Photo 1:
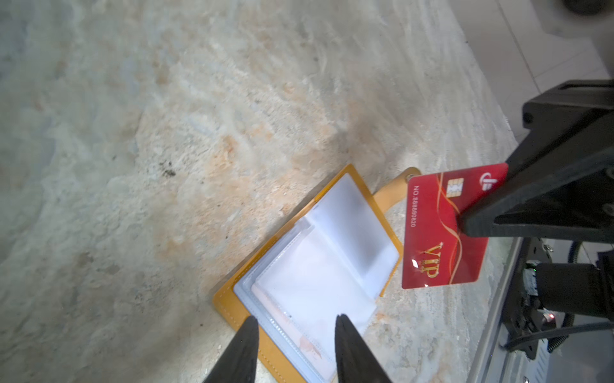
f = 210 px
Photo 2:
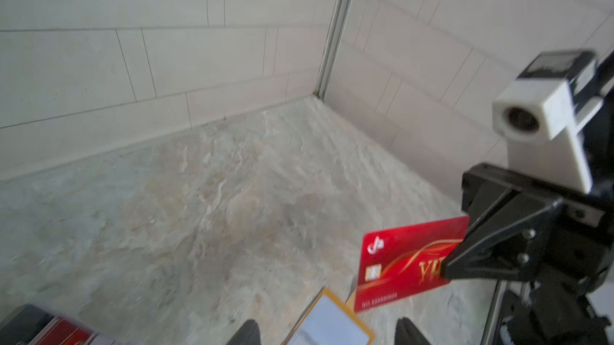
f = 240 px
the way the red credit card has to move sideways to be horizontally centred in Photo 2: left.
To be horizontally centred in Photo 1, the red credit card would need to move left.
